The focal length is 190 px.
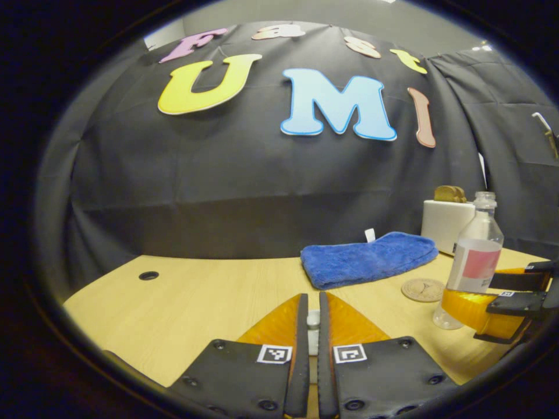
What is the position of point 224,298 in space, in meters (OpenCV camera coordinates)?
(-0.110, 0.185, 0.302)

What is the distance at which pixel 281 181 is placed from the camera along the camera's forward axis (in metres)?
0.499

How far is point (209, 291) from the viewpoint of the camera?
32.9cm

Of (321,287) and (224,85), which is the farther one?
(224,85)

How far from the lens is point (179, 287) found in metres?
0.335

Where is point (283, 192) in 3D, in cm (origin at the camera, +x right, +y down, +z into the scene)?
(1.1, -5.3, 50.1)

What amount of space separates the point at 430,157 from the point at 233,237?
2.517 ft

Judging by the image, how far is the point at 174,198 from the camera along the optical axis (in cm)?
48.3

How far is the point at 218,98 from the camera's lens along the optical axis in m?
0.460

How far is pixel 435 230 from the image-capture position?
414 mm

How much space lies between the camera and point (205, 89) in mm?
453

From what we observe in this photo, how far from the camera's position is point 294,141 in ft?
1.616

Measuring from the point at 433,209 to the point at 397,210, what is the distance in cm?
12.5

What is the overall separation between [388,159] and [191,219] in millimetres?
636

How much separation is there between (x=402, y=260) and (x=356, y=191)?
26.2 cm

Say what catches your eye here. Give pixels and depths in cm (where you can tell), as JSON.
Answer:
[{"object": "round coaster", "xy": [423, 289], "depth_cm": 23.5}, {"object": "bottle", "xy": [474, 262]}]

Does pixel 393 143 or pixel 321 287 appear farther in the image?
pixel 393 143

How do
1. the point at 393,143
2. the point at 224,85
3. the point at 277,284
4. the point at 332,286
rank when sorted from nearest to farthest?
1. the point at 332,286
2. the point at 277,284
3. the point at 224,85
4. the point at 393,143
